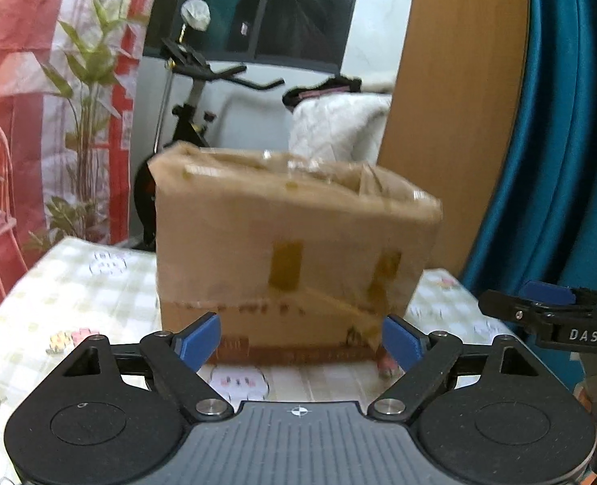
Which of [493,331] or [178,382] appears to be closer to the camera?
[178,382]

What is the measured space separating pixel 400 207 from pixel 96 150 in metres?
0.937

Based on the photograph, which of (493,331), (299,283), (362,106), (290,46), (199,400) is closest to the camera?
(199,400)

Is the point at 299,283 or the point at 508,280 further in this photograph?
the point at 508,280

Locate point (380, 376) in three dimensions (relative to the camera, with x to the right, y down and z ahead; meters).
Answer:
(0.108, 0.178, 0.359)

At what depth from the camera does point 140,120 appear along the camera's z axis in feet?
3.890

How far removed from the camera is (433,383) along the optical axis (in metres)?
0.066

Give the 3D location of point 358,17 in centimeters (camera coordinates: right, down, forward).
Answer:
(26.4, -100.6, 104.3)

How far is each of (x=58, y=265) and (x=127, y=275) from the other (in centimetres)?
14.3

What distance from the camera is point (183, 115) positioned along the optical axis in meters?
1.082

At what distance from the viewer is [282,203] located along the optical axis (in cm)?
25.2

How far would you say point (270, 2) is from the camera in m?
1.141

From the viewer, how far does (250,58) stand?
1.276 metres

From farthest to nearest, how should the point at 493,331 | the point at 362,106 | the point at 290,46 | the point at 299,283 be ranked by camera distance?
the point at 290,46 → the point at 362,106 → the point at 493,331 → the point at 299,283

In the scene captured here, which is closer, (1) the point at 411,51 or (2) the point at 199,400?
(2) the point at 199,400

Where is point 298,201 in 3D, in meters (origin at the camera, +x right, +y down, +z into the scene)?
(0.000, -0.035, 0.255)

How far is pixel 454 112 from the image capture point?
0.634 metres

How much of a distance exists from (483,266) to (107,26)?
1.294 m

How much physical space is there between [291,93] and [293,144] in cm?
25.6

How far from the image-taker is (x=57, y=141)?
61.9 cm

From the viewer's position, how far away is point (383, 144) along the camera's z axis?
71.1 cm

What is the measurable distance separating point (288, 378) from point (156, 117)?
1373 millimetres

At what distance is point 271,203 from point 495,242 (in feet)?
2.189
